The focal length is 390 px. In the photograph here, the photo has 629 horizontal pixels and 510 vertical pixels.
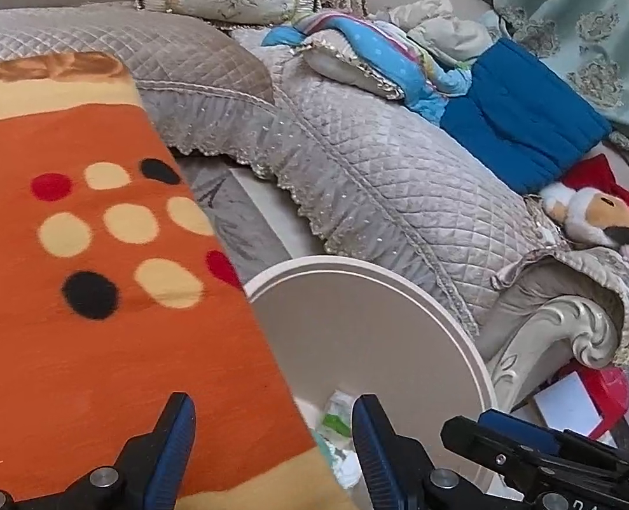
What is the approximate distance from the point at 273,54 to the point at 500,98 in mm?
697

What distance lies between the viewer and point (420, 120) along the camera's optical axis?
0.939 m

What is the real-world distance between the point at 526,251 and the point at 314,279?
1.768 ft

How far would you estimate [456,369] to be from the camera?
0.368 m

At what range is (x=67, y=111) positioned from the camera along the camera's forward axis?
0.909 ft

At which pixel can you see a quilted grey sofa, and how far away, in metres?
[374,168], 0.827 metres

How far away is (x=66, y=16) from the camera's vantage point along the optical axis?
2.641 ft

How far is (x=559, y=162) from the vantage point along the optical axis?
2.910ft

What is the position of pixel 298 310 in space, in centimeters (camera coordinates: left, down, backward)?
(1.5, 5.4, -38.1)

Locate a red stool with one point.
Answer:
[612,392]

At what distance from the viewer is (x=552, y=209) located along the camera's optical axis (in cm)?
87.5

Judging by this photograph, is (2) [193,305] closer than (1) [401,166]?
Yes

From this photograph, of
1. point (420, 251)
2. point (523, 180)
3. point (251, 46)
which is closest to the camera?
point (420, 251)

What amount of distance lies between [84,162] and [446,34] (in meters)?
1.167

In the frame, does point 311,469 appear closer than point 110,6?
Yes

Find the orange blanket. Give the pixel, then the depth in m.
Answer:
(23, 340), 0.137 m

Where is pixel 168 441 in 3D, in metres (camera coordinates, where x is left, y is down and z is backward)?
(0.036, 0.046, -0.085)

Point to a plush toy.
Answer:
[603,209]

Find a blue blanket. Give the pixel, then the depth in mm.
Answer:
(520, 118), 938 mm

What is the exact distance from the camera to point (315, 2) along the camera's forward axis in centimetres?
134.2

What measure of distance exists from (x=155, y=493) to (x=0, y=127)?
319 mm

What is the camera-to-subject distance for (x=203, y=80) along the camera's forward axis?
94.0 cm
